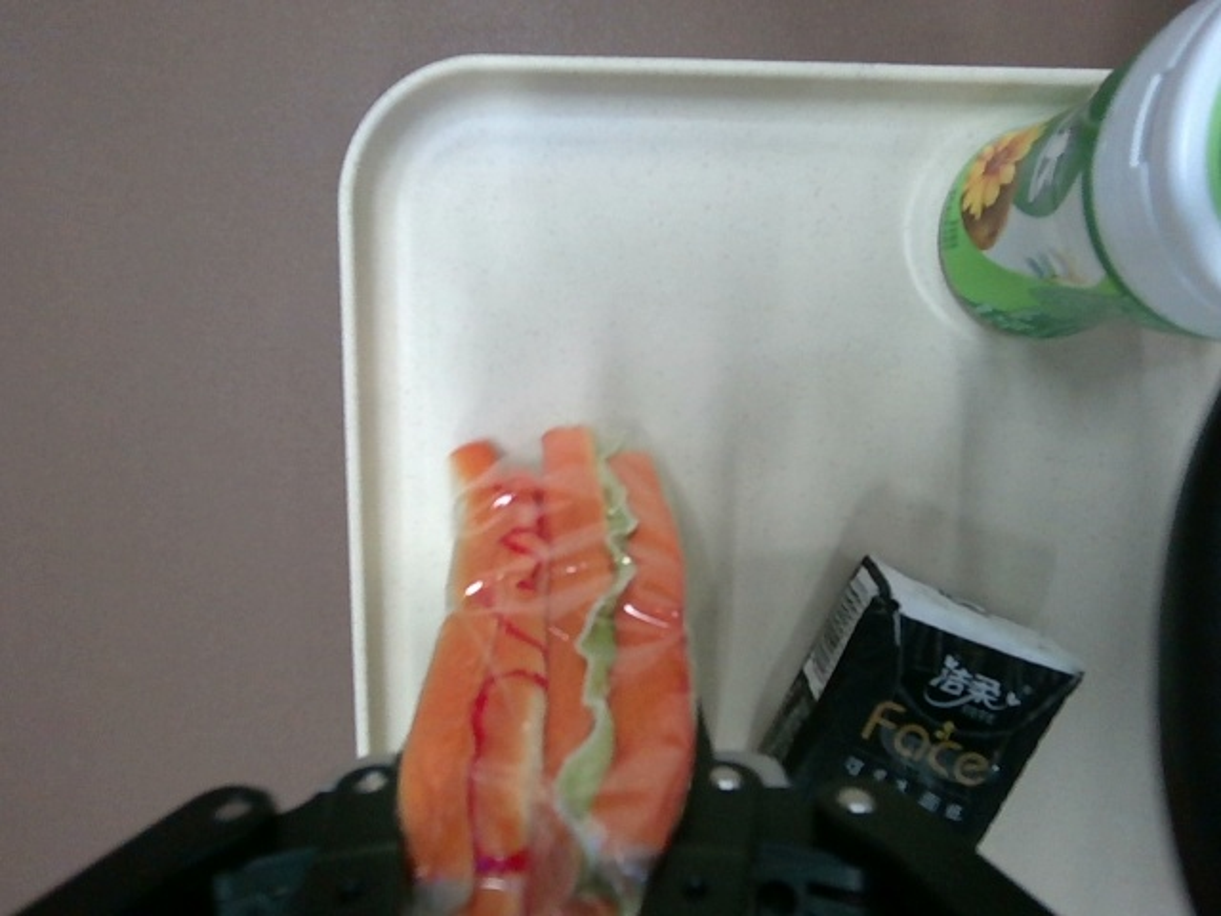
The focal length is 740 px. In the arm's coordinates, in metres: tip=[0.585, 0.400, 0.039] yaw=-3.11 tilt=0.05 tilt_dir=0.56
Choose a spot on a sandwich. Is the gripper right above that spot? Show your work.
Sandwich: at (552, 647)
Spot straight below the gripper: (572, 711)
Offset right in the image ≈ 0.000 m
Offset up in the image ≈ 0.024 m
Image right, in the arm's axes = (cos(yaw), sin(yaw)) = (cos(-3.11), sin(-3.11)) = (-1.000, -0.032)
Image up, in the arm's axes = (-sin(yaw), cos(yaw)) = (0.032, -1.000)
Move = offset right · image right + offset up · image up = 0.000 · (-1.000, -0.032) + 0.024 · (0.032, -1.000) = (0.001, -0.024) m
Goal = tip + move = (0.585, 0.400) + (0.001, -0.024) = (0.586, 0.376) m
Length of the move = √(0.001² + (-0.024)²) = 0.024 m
Lined up (within 0.02 m)? 0.024 ≥ 0.02, so no
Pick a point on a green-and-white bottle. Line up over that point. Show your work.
Green-and-white bottle: at (1107, 201)
Spot straight below the gripper: (572, 711)
Offset right in the image ≈ 0.089 m
Offset up in the image ≈ 0.096 m
Image right, in the arm's axes = (cos(yaw), sin(yaw)) = (cos(-3.11), sin(-3.11)) = (-1.000, -0.032)
Image up, in the arm's axes = (-sin(yaw), cos(yaw)) = (0.032, -1.000)
Move = offset right · image right + offset up · image up = 0.089 · (-1.000, -0.032) + 0.096 · (0.032, -1.000) = (-0.086, -0.099) m
Goal = tip + move = (0.585, 0.400) + (-0.086, -0.099) = (0.499, 0.301) m
Length of the move = √((-0.086)² + (-0.099)²) = 0.131 m
Lined up before the move (within 0.02 m)? 0.131 ≥ 0.02, so no
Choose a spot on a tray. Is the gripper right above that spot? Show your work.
Tray: at (571, 228)
Spot straight below the gripper: (572, 711)
Offset right in the image ≈ -0.002 m
Offset up in the image ≈ 0.105 m
Image right, in the arm's axes = (cos(yaw), sin(yaw)) = (cos(-3.11), sin(-3.11)) = (-1.000, -0.032)
Image up, in the arm's axes = (-sin(yaw), cos(yaw)) = (0.032, -1.000)
Move = offset right · image right + offset up · image up = -0.002 · (-1.000, -0.032) + 0.105 · (0.032, -1.000) = (0.005, -0.105) m
Goal = tip + move = (0.585, 0.400) + (0.005, -0.105) = (0.590, 0.295) m
Length of the move = √(0.005² + (-0.105)²) = 0.105 m
Lined up (within 0.02 m)? 0.105 ≥ 0.02, so no
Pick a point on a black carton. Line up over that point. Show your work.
Black carton: at (933, 710)
Spot straight below the gripper: (572, 711)
Offset right in the image ≈ 0.081 m
Offset up in the image ≈ -0.009 m
Image right, in the arm's axes = (cos(yaw), sin(yaw)) = (cos(-3.11), sin(-3.11)) = (-1.000, -0.032)
Image up, in the arm's axes = (-sin(yaw), cos(yaw)) = (0.032, -1.000)
Move = offset right · image right + offset up · image up = 0.081 · (-1.000, -0.032) + (-0.009) · (0.032, -1.000) = (-0.081, 0.006) m
Goal = tip + move = (0.585, 0.400) + (-0.081, 0.006) = (0.504, 0.406) m
Length of the move = √((-0.081)² + 0.006²) = 0.081 m
Lined up before the move (within 0.02 m)? 0.081 ≥ 0.02, so no
